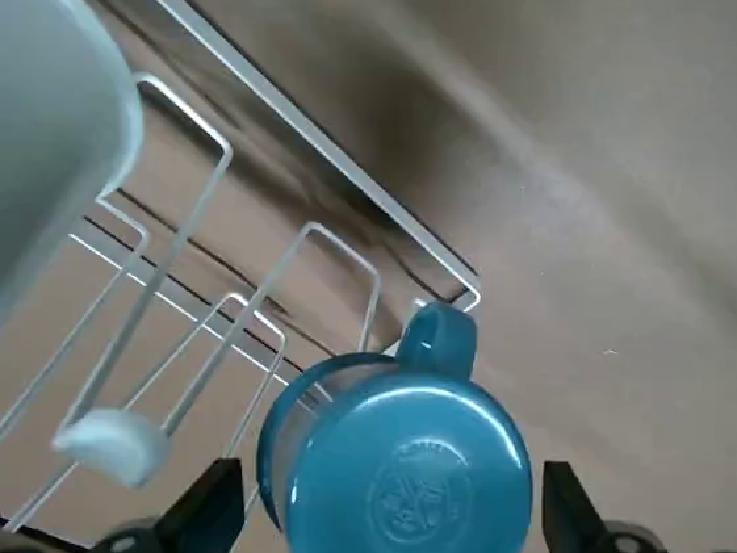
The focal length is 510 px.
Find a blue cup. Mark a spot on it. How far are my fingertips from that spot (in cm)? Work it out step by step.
Where the fingertips would meet: at (395, 469), depth: about 15.6 cm
Blue cup: at (396, 470), depth: about 12.4 cm
Ahead = object depth - fingertip depth = 12.4 - 15.6 = -3.2 cm
Right of the fingertips: about 0.2 cm
Down from the fingertips: about -1.0 cm
Straight-line distance = sqrt(ahead^2 + right^2 + down^2) = sqrt((-3.2)^2 + 0.2^2 + (-1.0)^2) = 3.4 cm
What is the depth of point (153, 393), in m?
0.343
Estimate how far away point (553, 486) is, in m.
0.125
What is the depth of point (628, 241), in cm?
24.9
